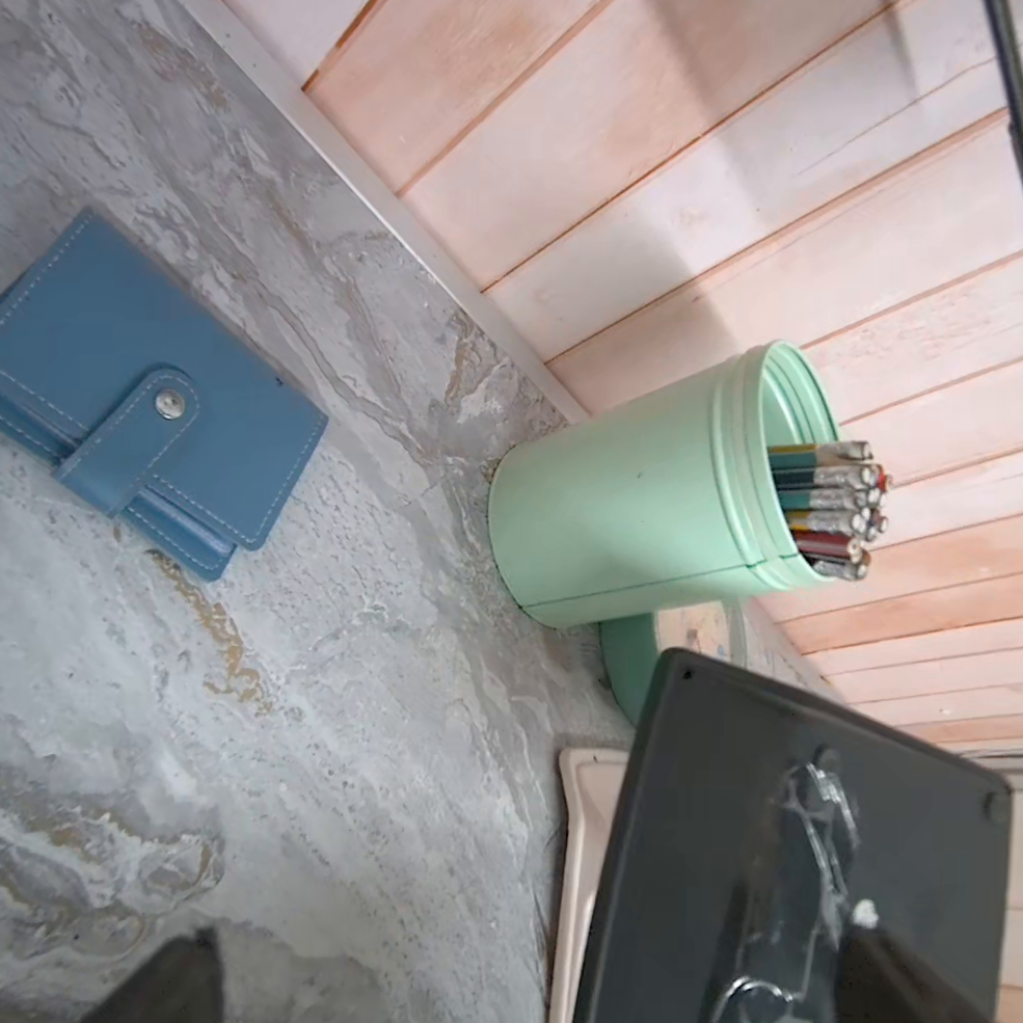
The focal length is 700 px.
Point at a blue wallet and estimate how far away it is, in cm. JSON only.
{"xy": [91, 367], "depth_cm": 22.7}
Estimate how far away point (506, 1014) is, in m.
0.327
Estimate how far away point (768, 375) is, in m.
0.312
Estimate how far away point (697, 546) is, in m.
0.302
